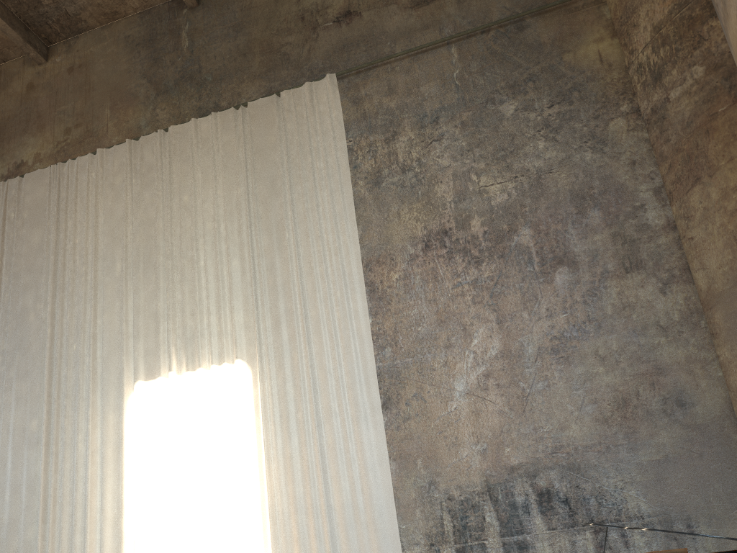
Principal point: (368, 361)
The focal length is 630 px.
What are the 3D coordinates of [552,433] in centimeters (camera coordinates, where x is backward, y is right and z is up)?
(-748, 218, -84)

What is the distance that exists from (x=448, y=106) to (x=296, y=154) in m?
2.33

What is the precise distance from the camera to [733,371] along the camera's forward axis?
6975 millimetres

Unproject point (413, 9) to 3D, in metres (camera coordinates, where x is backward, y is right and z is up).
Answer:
(-9.76, 0.69, 5.44)

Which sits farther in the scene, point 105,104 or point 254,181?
point 105,104

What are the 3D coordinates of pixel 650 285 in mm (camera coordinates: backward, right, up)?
(-7625, 3397, 923)

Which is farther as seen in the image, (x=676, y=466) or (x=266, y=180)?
(x=266, y=180)

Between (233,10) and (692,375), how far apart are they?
9.35 meters

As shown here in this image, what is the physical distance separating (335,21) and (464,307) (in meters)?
5.42

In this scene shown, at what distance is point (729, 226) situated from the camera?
7.00 meters

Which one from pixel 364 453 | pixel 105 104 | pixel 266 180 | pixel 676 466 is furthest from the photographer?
pixel 105 104

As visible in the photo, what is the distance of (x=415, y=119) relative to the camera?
9204mm

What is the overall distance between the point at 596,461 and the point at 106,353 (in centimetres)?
696

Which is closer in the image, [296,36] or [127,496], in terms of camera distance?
[127,496]

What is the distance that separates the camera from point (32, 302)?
33.2 feet

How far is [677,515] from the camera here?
6878 millimetres

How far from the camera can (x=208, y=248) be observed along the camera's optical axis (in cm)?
940

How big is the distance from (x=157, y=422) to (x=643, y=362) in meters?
6.41

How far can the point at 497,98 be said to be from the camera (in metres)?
8.91

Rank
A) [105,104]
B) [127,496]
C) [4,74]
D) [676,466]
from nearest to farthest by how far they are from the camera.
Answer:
[676,466] → [127,496] → [105,104] → [4,74]

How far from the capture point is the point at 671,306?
7485 millimetres

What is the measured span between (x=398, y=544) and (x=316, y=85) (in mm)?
6871

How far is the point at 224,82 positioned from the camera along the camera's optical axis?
34.3ft
